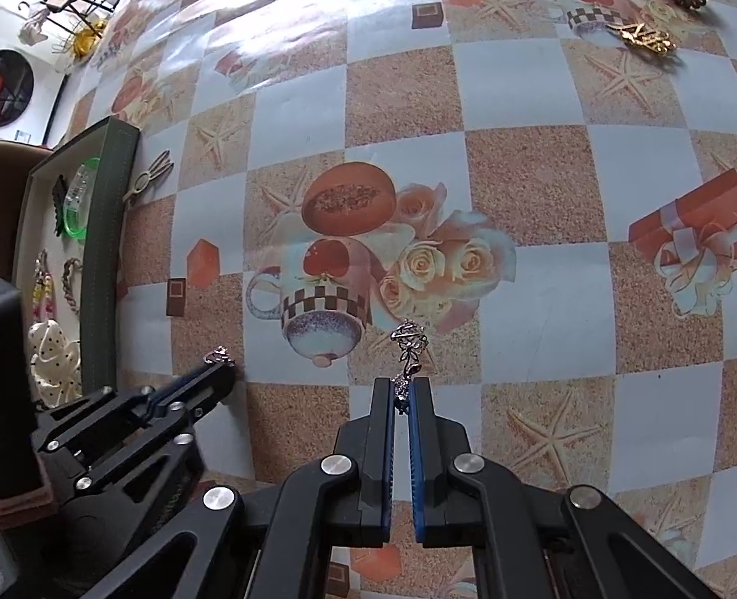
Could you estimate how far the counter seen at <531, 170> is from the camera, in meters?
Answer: 0.167 meters
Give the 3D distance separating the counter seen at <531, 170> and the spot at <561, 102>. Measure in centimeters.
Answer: 4.6 centimeters
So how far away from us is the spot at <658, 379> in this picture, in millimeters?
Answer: 140 millimeters
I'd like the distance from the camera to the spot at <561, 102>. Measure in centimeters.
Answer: 16.2 centimeters
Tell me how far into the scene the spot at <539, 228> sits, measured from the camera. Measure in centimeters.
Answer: 16.4 centimeters
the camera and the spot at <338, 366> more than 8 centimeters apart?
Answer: yep
